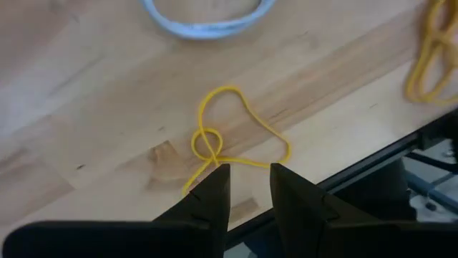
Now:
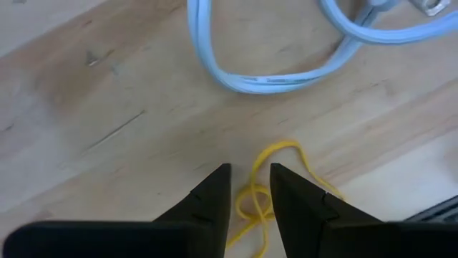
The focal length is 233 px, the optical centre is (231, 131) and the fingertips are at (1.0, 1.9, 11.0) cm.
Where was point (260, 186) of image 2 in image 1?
[209, 129]
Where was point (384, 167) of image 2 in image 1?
[321, 113]
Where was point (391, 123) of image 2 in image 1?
[319, 72]
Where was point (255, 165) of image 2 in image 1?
[200, 107]
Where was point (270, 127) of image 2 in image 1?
[210, 73]
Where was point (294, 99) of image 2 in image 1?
[229, 47]
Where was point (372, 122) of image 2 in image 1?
[301, 70]
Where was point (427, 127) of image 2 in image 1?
[352, 76]
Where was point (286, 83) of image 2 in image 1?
[221, 29]
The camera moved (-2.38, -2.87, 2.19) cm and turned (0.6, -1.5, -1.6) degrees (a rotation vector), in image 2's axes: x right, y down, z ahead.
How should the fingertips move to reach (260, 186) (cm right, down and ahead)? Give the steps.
In image 1: (209, 129)
Lens distortion: small
Without the rotation = (209, 129) rotated by (-0.6, 1.5, 1.6) degrees = (215, 131)
Shift in y = 131 − 186 = -55 px
Pixels from centre = 131 − 131 = 0 px
Depth = (focal length × move down − pixels from centre × move ahead) / shift = (233 × (-2.87) − 0 × 2.19) / (-55) = (-668.71 − 0) / (-55) = -668.71 / (-55) = 12.2 cm
Right of the camera = (x − centre x) × depth / focal length = (260 − 231) × 12.2 / 233 = 1.5 cm
Down from the camera = (y − centre y) × depth / focal length = (186 − 131) × 12.2 / 233 = 2.9 cm
From the fingertips = (right, down, depth) − fingertips = (1.5, 2.9, 12.2) − (1.0, 1.9, 11.0) = (0.5, 1.0, 1.2) cm
If I closed now, would that point be between the fingertips? maybe
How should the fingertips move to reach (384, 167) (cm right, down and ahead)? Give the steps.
In image 1: (321, 113)
Lens distortion: small
Without the rotation = (321, 113) rotated by (-0.6, 1.5, 1.6) degrees = (328, 118)
Shift in x = 328 − 384 = -56 px
Pixels from centre = 328 − 231 = 97 px
Depth = (focal length × move right − pixels from centre × move ahead) / shift = (233 × (-2.38) − 97 × 2.19) / (-56) = (-554.54 − 212.43) / (-56) = -766.97 / (-56) = 13.7 cm
Right of the camera ≈ 9.2 cm
Down from the camera ≈ 2.2 cm
From the fingertips = (right, down, depth) − fingertips = (9.2, 2.2, 13.7) − (1.0, 1.9, 11.0) = (8.2, 0.3, 2.7) cm
If I closed now, would that point be between the fingertips? no
